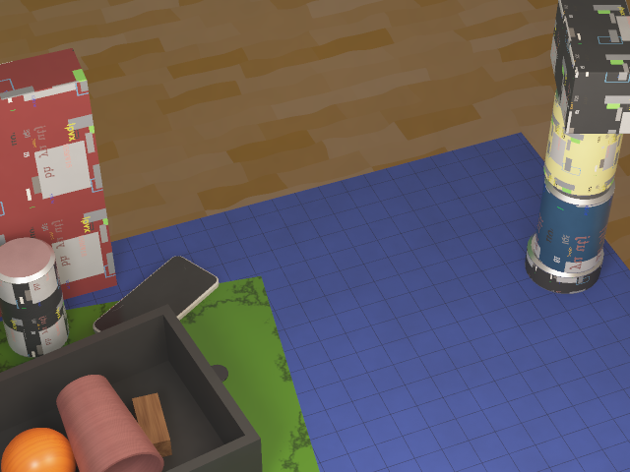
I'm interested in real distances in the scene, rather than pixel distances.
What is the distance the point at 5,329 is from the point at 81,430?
21.1 cm

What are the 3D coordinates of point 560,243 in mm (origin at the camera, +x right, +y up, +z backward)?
(263, -8, -1466)

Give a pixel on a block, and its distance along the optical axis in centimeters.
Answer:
(153, 422), 136.0 centimeters

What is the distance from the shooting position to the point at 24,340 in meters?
1.434

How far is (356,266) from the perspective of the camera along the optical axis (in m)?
1.555

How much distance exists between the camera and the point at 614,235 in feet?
8.964

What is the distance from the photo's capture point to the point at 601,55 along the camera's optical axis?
50.94 inches

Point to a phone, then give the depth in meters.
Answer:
(160, 290), 1.516 meters

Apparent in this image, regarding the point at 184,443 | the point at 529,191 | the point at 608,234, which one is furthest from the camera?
the point at 608,234

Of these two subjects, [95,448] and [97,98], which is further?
[97,98]

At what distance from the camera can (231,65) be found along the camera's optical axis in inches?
123.38

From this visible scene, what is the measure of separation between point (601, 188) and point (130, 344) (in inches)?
20.20

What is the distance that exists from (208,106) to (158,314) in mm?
1669

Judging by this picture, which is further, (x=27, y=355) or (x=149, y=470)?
(x=27, y=355)

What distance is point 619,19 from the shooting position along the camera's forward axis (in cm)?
133.6

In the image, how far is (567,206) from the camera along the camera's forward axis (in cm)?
142.8

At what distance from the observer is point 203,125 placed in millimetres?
2980

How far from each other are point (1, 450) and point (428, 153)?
168.8 centimetres

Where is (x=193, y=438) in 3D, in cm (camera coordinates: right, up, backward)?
(-12.2, -20.4, -137.7)
